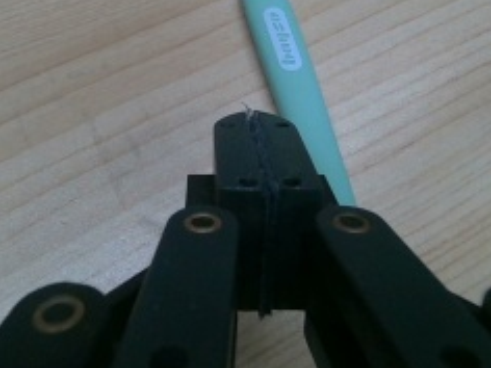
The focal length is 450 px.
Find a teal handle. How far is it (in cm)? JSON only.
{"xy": [286, 59], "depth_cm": 13.7}
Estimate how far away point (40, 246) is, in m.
0.12
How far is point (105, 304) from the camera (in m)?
0.06
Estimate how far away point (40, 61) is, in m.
0.14
